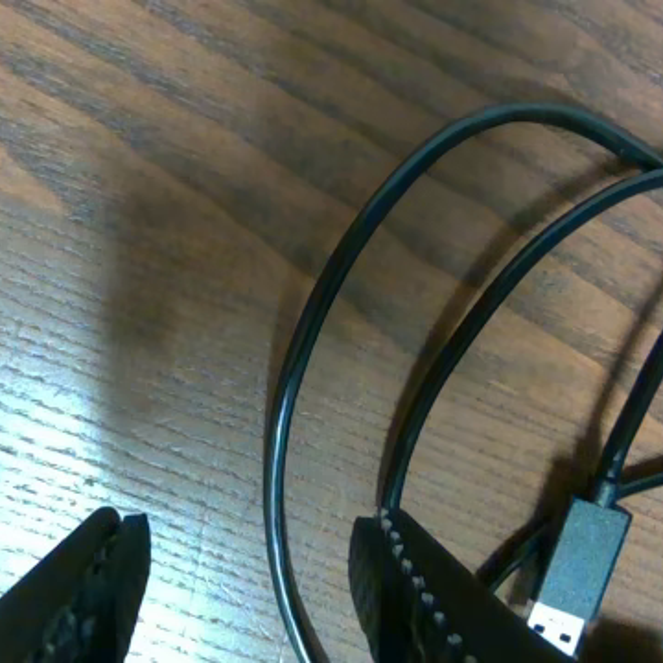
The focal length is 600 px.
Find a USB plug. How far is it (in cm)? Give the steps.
Location: (575, 575)
Edges: (546, 563), (605, 586)
Size in the image = √((605 − 546)² + (586 − 563)²) = 63 px
Physical size ≈ 1.5 cm
Depth = focal length × physical size / size in the image = 600 × 1.5 / 63 = 14.3 cm
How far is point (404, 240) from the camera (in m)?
0.134
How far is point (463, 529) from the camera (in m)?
0.145
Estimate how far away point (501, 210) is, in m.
0.135
